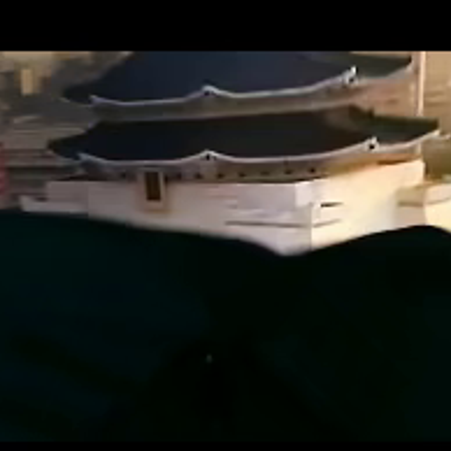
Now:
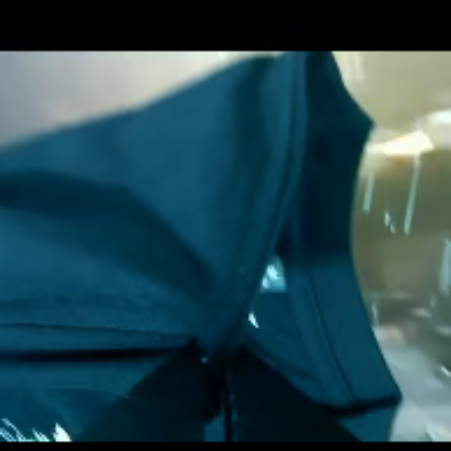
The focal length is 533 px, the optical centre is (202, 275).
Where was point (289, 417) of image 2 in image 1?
on the gripper
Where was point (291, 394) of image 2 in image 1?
on the gripper
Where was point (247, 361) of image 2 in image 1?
on the gripper
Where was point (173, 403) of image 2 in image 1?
on the gripper
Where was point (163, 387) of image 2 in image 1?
on the gripper
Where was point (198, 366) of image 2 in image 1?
on the gripper
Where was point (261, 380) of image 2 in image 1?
on the gripper
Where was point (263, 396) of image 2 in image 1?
on the gripper
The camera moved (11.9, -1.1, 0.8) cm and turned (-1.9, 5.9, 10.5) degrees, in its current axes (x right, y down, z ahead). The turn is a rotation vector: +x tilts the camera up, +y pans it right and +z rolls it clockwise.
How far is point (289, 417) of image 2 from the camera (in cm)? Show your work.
Match in image 1: it moves with the camera, so can't triangulate
Depth ≈ 12.9 cm
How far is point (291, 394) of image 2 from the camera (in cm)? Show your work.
Match in image 1: it moves with the camera, so can't triangulate
Depth ≈ 14.3 cm
